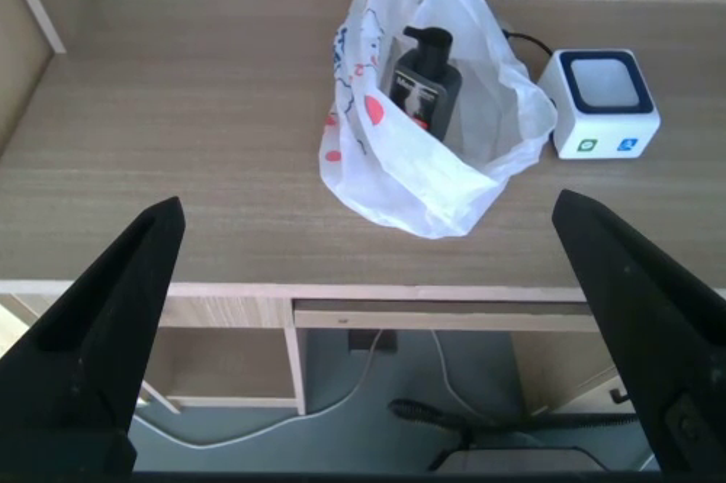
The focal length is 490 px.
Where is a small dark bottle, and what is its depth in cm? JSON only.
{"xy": [427, 77], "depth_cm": 44.0}
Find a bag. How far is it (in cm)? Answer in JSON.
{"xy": [420, 184], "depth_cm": 41.1}
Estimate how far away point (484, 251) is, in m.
0.449
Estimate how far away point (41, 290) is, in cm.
43.6
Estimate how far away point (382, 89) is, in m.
0.504
